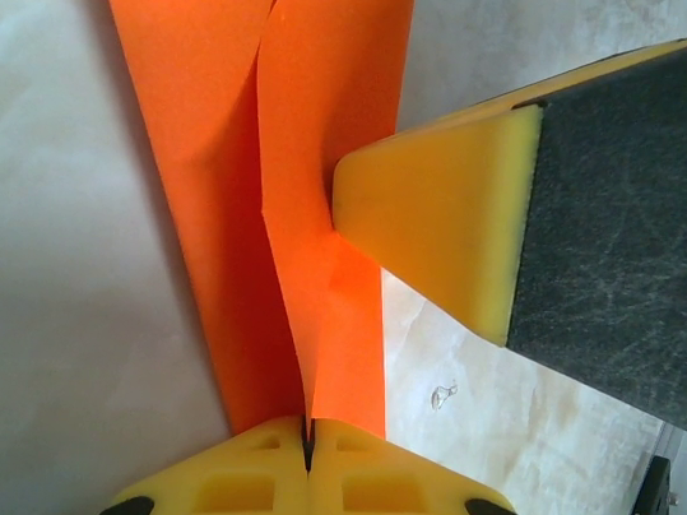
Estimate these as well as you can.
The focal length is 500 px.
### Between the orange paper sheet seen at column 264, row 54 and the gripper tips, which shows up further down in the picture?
the gripper tips

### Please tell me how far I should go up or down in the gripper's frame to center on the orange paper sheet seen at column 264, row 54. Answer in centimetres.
up 7 centimetres

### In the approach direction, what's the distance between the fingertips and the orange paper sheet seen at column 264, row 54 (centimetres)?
2 centimetres

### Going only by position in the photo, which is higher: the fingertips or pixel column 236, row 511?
the fingertips

